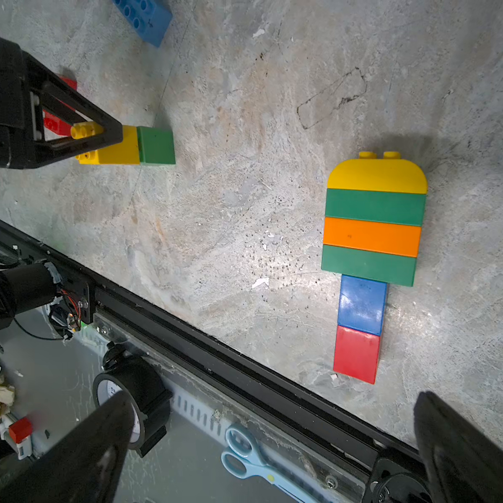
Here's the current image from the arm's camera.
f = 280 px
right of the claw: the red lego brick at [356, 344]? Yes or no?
yes

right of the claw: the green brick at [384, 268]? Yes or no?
yes

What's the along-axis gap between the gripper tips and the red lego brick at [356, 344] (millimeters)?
100 millimeters in the pointing direction.

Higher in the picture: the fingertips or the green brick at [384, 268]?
The green brick at [384, 268] is higher in the picture.

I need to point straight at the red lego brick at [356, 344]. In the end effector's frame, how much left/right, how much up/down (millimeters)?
The gripper should go 64 millimeters right and 69 millimeters down.

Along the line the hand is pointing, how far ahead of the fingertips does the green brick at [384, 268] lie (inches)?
Around 4.2 inches forward.

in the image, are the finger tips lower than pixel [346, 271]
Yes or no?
Yes.

